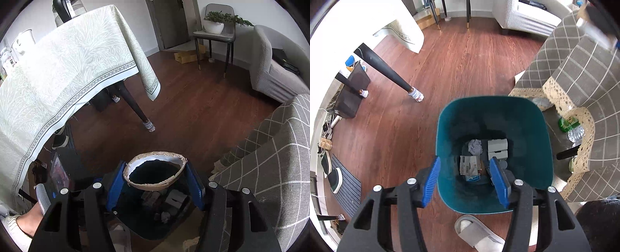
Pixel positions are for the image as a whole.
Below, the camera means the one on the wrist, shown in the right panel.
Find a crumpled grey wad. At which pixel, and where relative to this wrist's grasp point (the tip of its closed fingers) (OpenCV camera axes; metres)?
(475, 146), offset (0.043, 0.033, 0.320)

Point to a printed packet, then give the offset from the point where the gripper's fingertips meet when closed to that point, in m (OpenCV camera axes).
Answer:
(469, 164), offset (0.019, 0.101, 0.304)

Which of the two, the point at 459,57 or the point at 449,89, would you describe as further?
the point at 459,57

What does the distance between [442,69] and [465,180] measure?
2.030 ft

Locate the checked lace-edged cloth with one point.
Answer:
[581,77]

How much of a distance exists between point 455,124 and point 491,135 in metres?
0.187

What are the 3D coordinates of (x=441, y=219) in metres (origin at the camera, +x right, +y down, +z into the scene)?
(-0.096, 0.391, 0.397)

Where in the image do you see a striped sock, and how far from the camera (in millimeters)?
(415, 95), 535 millimeters

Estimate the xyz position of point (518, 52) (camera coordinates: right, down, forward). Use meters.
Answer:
(0.404, -0.563, 0.685)

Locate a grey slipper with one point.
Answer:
[478,234]

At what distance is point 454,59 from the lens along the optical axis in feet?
2.228

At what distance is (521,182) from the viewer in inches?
2.82

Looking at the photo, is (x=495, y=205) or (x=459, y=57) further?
(x=459, y=57)

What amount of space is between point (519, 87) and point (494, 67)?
1.033ft

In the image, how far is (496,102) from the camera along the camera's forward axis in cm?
25.0

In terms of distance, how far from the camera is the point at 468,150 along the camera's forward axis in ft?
1.484

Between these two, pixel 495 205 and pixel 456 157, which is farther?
pixel 456 157

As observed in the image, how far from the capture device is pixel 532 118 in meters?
0.246

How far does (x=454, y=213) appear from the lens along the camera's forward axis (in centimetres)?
40.2

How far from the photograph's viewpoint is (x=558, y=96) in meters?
0.165

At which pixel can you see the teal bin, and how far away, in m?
(491,98), 0.238 m

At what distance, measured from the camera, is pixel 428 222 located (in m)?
0.391

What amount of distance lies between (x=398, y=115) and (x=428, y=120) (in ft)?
0.615
